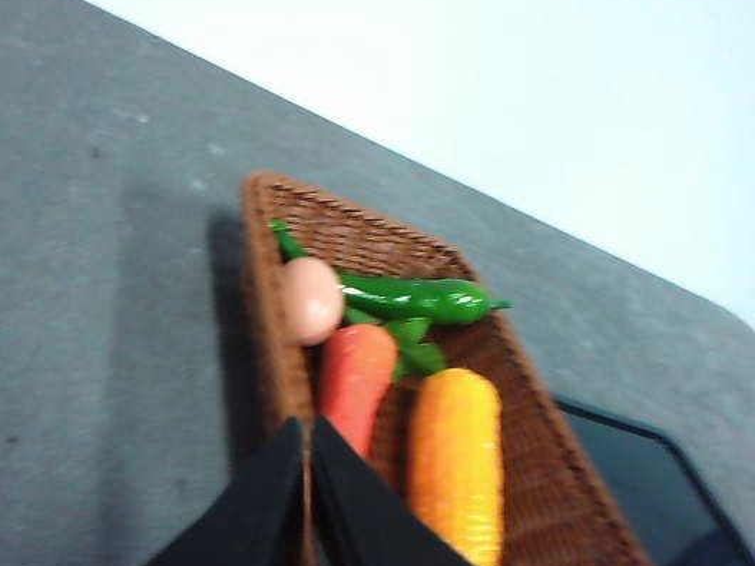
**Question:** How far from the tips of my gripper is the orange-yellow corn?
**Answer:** about 23cm

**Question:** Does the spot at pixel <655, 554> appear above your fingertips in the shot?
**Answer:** no

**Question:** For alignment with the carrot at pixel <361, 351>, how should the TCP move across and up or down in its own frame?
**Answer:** right: 3cm, then down: 9cm

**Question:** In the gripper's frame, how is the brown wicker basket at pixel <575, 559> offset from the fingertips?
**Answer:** right: 14cm, then down: 18cm, then forward: 16cm

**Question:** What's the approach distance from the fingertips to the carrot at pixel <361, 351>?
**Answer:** about 21cm

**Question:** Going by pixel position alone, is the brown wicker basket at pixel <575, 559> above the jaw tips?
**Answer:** no

